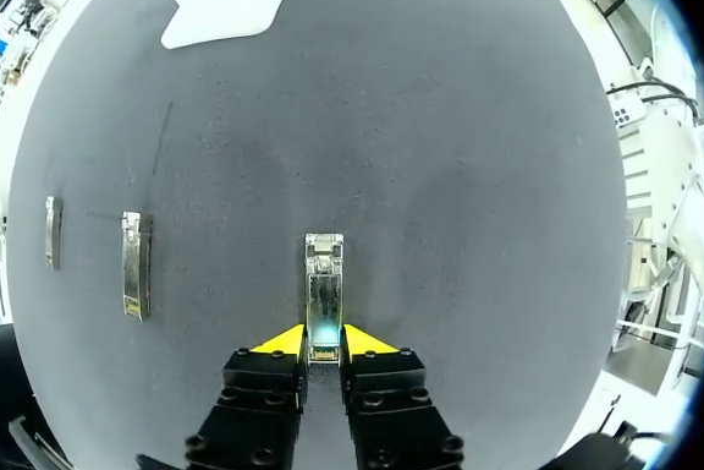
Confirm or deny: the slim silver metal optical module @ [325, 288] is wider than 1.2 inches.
No.
